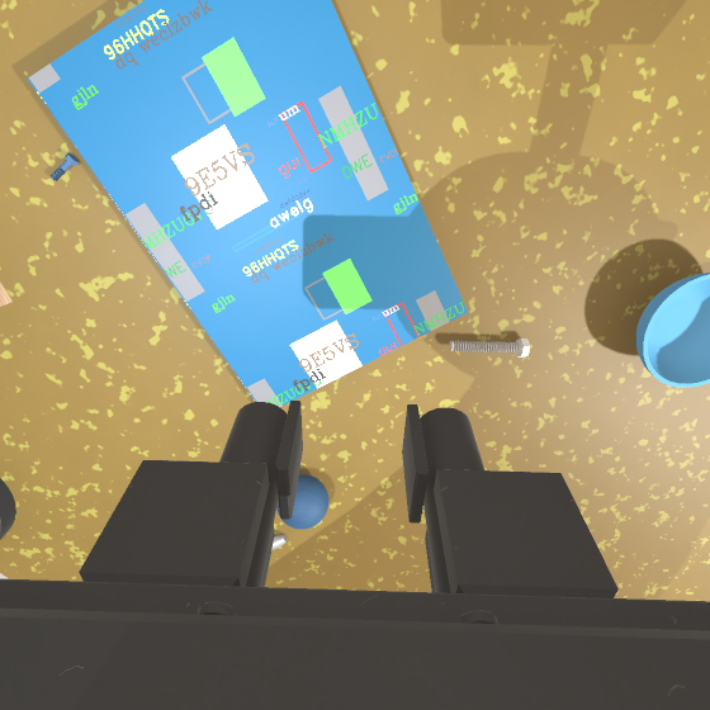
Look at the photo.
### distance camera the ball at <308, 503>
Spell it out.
Thirty-two centimetres.

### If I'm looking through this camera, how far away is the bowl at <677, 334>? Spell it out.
Thirty-two centimetres.

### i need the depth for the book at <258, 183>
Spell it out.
Twenty-six centimetres.

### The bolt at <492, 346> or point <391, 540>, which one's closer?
The bolt at <492, 346>.

